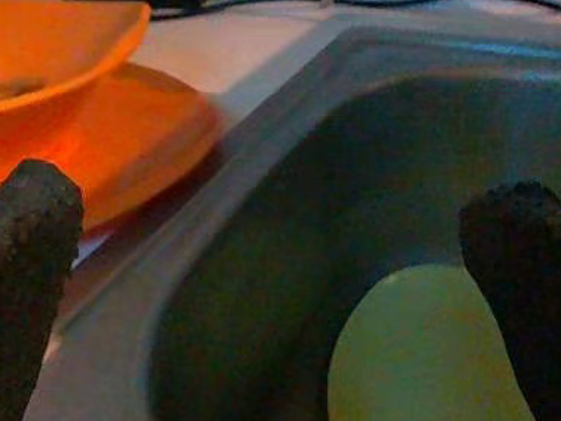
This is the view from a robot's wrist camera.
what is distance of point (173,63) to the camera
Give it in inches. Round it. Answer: 16 in
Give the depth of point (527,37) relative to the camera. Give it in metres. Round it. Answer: 0.41 m
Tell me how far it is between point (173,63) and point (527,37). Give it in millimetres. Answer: 245 mm
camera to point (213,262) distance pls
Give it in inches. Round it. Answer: 10 in
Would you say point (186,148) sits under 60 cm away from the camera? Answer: yes
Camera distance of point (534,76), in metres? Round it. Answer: 0.37 m
